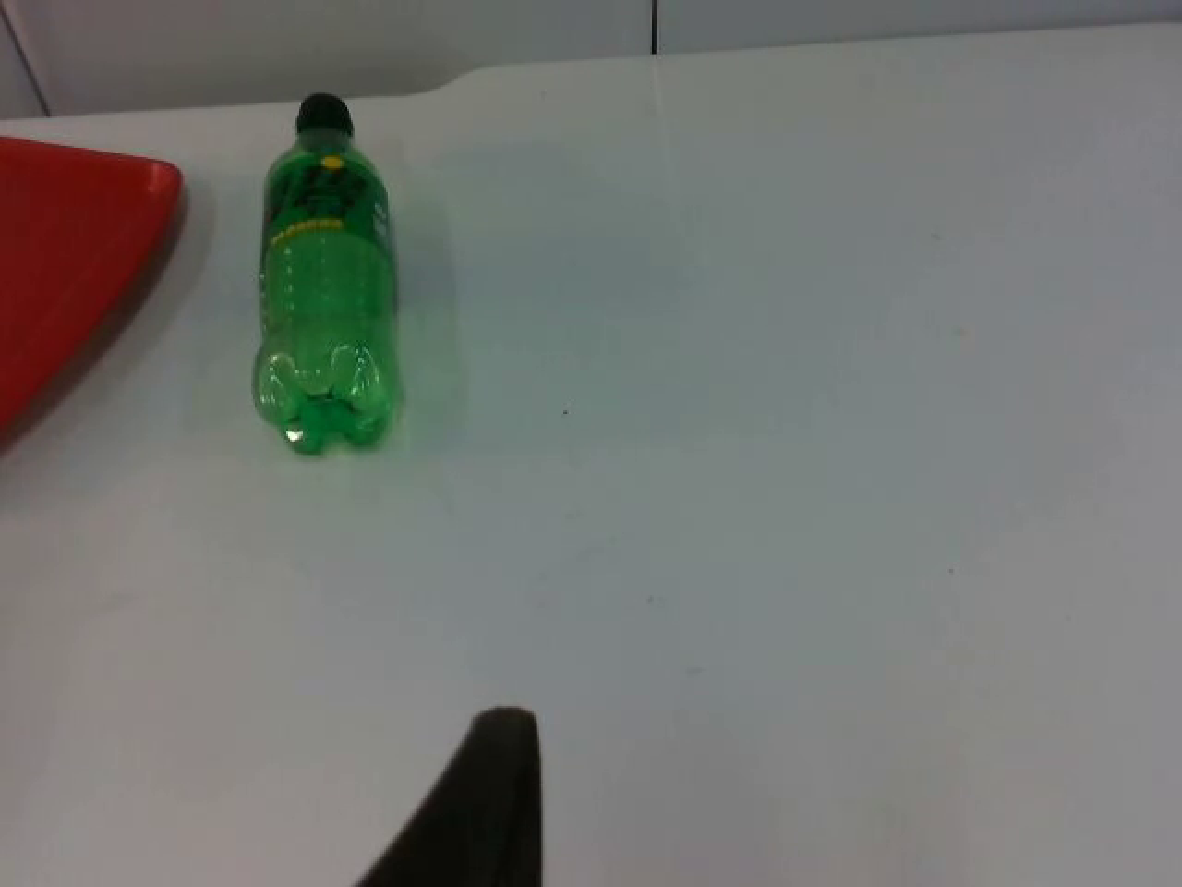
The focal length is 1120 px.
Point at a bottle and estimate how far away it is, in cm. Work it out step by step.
Pixel: (325, 370)
Edges: (261, 273), (394, 273)
Apparent span = 394 - 261 = 133 px
Real span ~ 6.1 cm
Distance from the camera = focal length * real span / apparent span = 1120 * 6.1 / 133 = 51.4 cm
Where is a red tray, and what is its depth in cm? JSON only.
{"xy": [84, 213], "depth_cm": 63.4}
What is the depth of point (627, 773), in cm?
41.0
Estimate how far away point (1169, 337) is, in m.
0.545
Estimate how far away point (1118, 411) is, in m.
0.515
